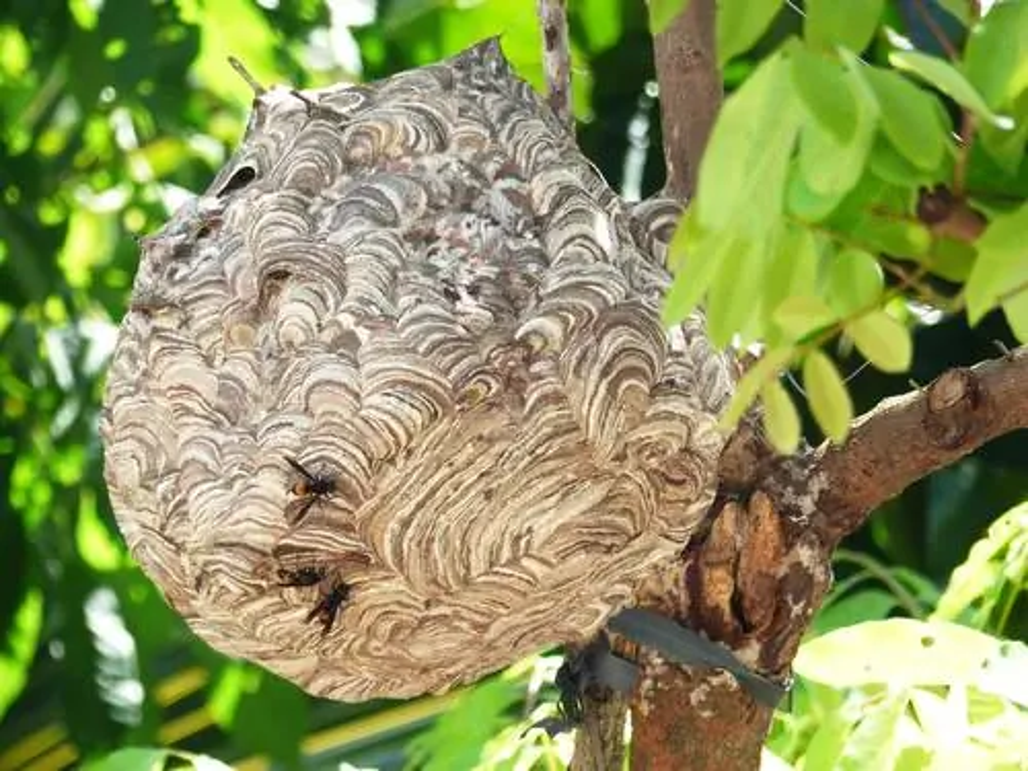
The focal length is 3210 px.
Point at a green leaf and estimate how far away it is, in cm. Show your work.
Pixel: (897, 654)
Endpoints: (796, 658), (998, 650)
Size in pixels = sqrt((998 - 796)**2 + (658 - 650)**2) = 202 px
Physical size ~ 10.4 cm
Distance from the camera = focal length * physical size / size in pixels = 3210 * 10.4 / 202 = 165.3 cm
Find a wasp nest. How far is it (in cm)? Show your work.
Pixel: (406, 387)
Endpoints: (295, 677), (523, 85)
Size in pixels = sqrt((523 - 295)**2 + (677 - 85)**2) = 634 px
Physical size ~ 29.7 cm
Distance from the camera = focal length * physical size / size in pixels = 3210 * 29.7 / 634 = 150.4 cm
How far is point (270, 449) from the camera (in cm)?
146.9
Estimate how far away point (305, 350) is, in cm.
149.5
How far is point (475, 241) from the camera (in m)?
1.503
